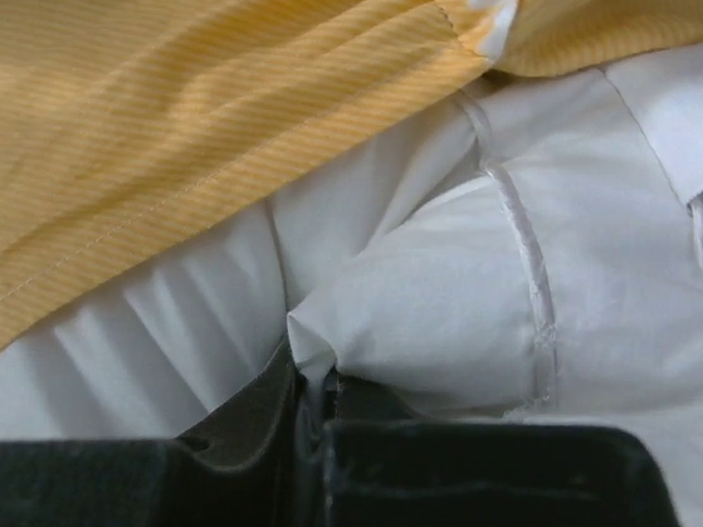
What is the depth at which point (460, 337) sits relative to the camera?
0.10 m

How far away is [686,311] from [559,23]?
65mm

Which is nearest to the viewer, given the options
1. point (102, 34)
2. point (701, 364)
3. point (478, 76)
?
point (701, 364)

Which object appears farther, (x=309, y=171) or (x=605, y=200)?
(x=309, y=171)

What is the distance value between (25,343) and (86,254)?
0.087 feet

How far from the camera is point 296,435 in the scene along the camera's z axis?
80 mm

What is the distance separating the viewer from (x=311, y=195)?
0.13 m

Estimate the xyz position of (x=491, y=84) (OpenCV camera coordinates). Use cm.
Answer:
(3.3, -4.2, 12.8)

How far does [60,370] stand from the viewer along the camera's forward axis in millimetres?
128

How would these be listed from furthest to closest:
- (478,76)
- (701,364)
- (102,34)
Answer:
(102,34), (478,76), (701,364)

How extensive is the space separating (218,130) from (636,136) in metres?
0.09

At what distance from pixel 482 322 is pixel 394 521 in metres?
0.07

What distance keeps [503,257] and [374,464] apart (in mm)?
75

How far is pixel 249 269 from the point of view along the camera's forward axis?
13.0 cm

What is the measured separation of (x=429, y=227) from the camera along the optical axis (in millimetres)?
111

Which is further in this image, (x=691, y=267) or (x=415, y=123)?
(x=415, y=123)

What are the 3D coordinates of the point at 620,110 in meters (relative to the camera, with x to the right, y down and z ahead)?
(0.059, -0.034, 0.120)

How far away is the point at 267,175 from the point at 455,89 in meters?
0.05

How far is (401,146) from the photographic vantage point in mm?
127

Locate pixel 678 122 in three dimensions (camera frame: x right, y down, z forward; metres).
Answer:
(0.067, -0.029, 0.112)

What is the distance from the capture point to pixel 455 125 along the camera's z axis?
0.13 meters

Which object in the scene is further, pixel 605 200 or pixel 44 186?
pixel 44 186

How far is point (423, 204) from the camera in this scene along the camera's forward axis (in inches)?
4.99
